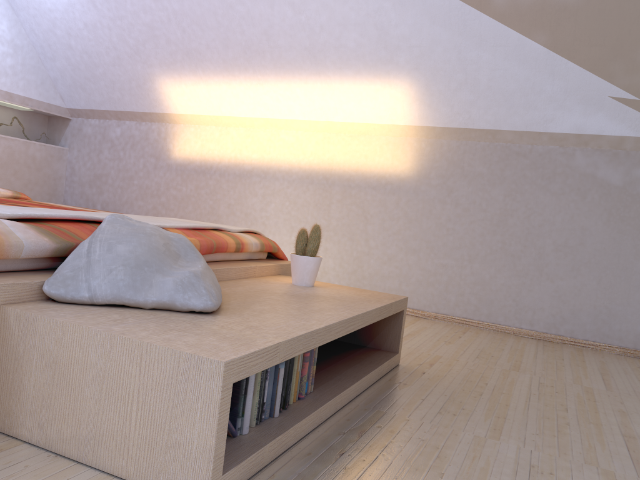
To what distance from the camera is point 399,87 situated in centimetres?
365

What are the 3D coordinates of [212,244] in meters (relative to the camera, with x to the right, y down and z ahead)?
(-0.45, 0.02, 2.29)

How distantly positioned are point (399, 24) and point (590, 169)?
1483mm

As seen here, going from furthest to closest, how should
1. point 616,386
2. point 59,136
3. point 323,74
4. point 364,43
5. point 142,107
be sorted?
point 59,136 → point 142,107 → point 323,74 → point 364,43 → point 616,386

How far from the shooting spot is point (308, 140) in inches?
165

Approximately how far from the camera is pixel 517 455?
5.24 feet

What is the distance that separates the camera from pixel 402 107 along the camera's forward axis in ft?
12.3

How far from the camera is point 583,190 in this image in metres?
3.46

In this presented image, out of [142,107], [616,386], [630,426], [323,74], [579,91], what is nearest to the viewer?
[630,426]

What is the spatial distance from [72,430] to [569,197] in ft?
10.4

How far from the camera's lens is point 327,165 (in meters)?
4.13

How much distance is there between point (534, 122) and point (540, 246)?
787 millimetres

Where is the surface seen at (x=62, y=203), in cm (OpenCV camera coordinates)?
(-240, -34, 517)

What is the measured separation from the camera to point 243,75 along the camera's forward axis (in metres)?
4.06

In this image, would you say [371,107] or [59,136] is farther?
[59,136]

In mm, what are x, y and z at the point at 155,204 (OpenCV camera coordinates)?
(-1407, -308, 4752)

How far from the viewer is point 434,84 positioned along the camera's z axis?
3547 millimetres

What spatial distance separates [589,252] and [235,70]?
8.92 feet

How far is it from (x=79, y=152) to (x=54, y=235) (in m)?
3.88

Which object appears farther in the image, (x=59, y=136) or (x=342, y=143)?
(x=59, y=136)

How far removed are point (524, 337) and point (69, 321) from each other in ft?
9.79

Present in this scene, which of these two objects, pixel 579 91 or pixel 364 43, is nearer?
pixel 579 91

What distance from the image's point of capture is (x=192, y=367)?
44.3 inches
